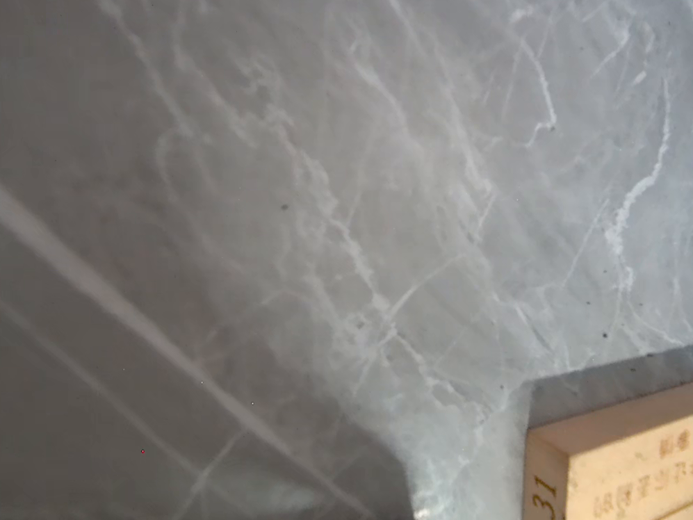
Camera-to-surface at (x=224, y=226) range? I need it in centimetres. Answer in a sentence. Answer: The camera is 7.9 centimeters from the surface at (x=224, y=226).
Camera-to-surface at (x=327, y=518) range? I need it in centimetres. Answer in a sentence. Answer: The camera is 9.0 centimeters from the surface at (x=327, y=518).
Camera-to-surface at (x=9, y=222) range? I need it in centimetres. Answer in a sentence. Answer: The camera is 7.0 centimeters from the surface at (x=9, y=222).
Camera-to-surface at (x=79, y=247) range? I need it in centimetres. Answer in a sentence. Answer: The camera is 7.3 centimeters from the surface at (x=79, y=247).
